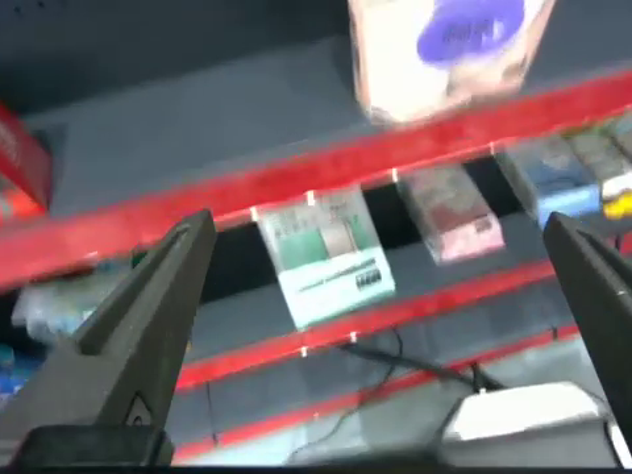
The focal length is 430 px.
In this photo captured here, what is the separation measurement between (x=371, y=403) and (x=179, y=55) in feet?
2.818

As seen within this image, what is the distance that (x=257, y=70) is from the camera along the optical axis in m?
0.414

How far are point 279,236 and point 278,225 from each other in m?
0.016

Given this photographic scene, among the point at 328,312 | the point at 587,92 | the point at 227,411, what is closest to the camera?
the point at 587,92

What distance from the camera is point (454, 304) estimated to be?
2.308 feet

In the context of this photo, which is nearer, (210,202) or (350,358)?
(210,202)

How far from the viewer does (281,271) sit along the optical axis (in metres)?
0.660

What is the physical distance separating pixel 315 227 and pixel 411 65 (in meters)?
0.383

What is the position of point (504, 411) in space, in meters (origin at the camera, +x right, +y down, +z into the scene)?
(0.364, 0.336, 0.794)

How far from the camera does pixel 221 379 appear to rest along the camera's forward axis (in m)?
0.975

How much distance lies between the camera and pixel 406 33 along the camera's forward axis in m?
0.282

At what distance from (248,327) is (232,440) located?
399 millimetres

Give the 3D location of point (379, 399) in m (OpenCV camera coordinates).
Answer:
(0.154, 0.389, 1.011)

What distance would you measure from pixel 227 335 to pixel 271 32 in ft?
1.458

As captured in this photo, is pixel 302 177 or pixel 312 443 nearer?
pixel 302 177

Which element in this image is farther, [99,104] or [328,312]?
[328,312]

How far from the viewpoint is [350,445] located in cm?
103.6

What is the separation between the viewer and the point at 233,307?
0.707m

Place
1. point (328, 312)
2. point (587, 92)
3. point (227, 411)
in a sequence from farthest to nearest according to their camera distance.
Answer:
1. point (227, 411)
2. point (328, 312)
3. point (587, 92)

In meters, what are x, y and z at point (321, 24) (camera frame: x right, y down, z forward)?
(0.007, -0.216, 0.438)

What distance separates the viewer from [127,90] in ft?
1.385

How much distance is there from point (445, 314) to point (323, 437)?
1.392 feet

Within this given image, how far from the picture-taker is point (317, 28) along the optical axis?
1.428 feet
